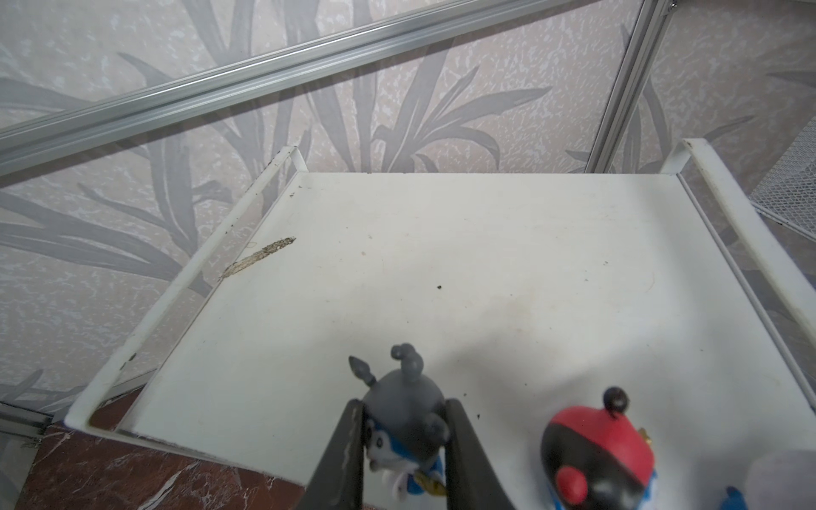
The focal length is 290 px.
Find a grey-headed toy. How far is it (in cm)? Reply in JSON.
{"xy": [406, 436], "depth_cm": 7.8}
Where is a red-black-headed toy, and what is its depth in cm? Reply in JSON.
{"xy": [596, 454], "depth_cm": 7.3}
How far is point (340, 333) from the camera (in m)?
0.15
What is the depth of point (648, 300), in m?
0.14
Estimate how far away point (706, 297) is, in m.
0.14
